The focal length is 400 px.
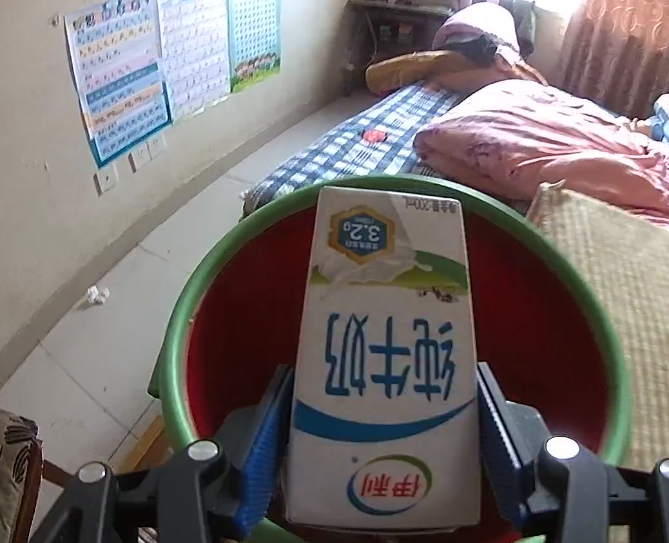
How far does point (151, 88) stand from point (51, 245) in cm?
67.5

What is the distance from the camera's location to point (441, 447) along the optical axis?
0.091m

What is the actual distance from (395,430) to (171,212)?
174.3cm

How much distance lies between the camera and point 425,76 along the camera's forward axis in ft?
5.036

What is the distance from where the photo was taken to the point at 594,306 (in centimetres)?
19.1

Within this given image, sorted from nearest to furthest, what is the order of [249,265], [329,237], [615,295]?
[329,237], [249,265], [615,295]

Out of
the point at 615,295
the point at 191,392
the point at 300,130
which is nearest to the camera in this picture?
the point at 191,392

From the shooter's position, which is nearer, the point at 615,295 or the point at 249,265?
the point at 249,265

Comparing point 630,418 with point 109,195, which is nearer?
point 630,418

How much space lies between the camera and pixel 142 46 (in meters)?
1.150

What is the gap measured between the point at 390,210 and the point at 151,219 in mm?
1644

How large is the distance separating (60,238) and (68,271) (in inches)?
5.39

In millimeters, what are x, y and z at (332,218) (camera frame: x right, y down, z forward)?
(-1, -17, 127)

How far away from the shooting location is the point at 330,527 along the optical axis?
0.083 meters

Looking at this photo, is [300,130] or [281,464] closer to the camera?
[281,464]

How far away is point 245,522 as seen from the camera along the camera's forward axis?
0.213ft

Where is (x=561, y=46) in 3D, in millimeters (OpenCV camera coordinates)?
(1459, -1531, 2017)

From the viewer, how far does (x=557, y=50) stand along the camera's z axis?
2.055 m

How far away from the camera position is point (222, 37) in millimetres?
1475

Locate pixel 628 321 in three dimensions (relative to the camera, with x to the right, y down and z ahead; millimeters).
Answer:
(220, 38, 238)

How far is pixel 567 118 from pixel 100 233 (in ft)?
5.440

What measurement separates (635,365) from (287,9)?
84.74 inches

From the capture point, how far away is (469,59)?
56.61 inches
